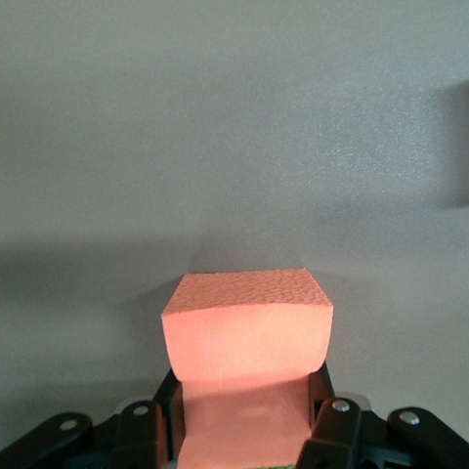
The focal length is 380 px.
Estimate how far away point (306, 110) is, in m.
0.187
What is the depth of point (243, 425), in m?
0.136
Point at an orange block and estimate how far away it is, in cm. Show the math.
Location: (247, 332)
Opposite edges: (175, 373), (319, 366)
Size in pixels = √((319 - 175)² + (373 - 366)²) = 144 px
True size ≈ 5.1 cm
Depth = focal length × true size / size in pixels = 380 × 5.1 / 144 = 13.5 cm
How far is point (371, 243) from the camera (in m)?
0.195
